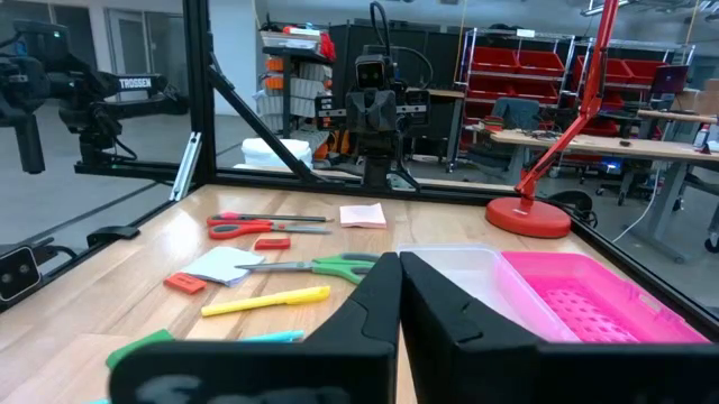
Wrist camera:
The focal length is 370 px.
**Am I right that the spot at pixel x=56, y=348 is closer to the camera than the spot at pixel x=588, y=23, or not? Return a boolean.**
True

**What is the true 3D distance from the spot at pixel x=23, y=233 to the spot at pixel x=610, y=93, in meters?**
Approximately 5.44 m.

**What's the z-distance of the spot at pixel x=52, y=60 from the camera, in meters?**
0.65 m.

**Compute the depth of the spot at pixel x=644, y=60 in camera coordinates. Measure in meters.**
Its depth is about 4.13 m.

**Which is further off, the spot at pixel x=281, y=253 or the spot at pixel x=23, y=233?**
Looks like the spot at pixel x=23, y=233.

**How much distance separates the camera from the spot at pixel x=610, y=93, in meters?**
4.11 m from the camera.

